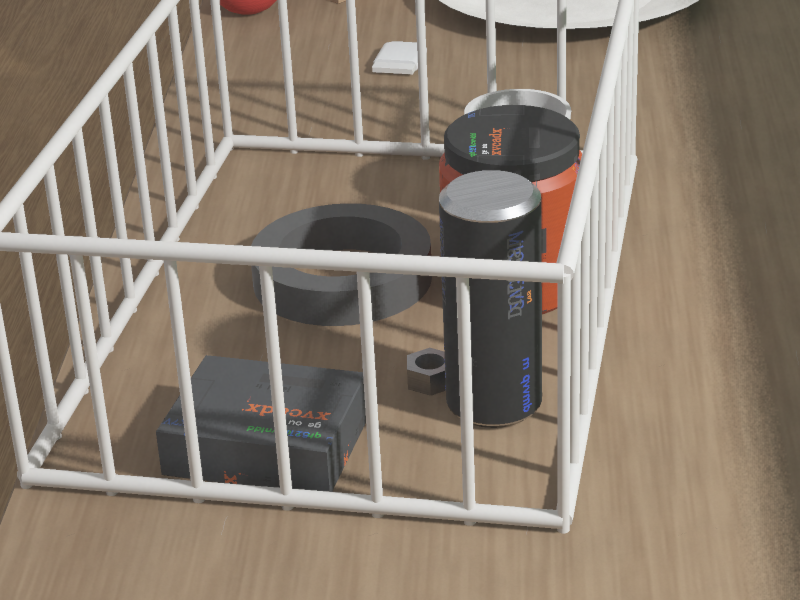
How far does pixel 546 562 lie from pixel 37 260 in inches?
67.40

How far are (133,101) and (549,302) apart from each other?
0.28 metres

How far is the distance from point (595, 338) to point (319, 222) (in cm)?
22.9

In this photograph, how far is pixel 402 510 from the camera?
3.068 ft

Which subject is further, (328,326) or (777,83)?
(777,83)

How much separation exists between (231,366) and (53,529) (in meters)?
0.14

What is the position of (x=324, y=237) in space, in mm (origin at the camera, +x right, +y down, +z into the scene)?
(-48, -40, 1179)

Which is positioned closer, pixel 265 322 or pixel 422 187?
pixel 265 322

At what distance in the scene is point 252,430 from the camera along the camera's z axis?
96.3 centimetres

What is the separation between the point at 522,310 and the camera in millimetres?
970

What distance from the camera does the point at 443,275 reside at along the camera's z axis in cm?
86.0

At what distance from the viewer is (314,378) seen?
1003mm

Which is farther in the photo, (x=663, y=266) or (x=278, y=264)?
(x=663, y=266)

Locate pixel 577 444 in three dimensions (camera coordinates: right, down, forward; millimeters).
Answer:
(91, 74, 952)

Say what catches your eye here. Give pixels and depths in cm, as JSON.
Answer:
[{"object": "box", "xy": [249, 424], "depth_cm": 96.8}]

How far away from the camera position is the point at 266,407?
981 millimetres

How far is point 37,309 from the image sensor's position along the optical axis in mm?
973

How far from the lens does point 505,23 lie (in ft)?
4.74
